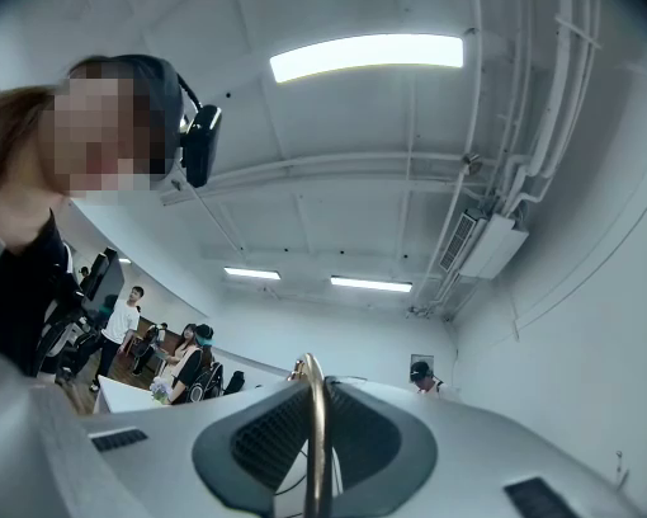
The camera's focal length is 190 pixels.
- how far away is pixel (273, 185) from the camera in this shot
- About 2.279 m from the camera.
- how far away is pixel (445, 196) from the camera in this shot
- About 1.964 m from the camera.
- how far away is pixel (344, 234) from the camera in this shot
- About 2.812 m from the camera.
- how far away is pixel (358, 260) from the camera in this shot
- About 3.108 m from the camera.
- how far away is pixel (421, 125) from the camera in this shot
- About 1.547 m from the camera.
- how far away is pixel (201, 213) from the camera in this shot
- About 3.086 m from the camera.
